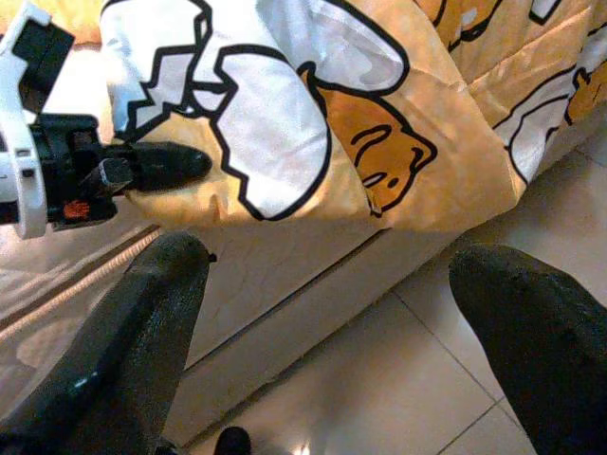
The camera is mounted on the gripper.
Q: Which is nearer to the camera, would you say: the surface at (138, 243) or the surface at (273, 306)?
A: surface at (138, 243)
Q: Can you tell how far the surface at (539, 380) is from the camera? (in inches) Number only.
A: 2.9
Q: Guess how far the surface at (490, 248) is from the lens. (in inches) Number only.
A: 3.6
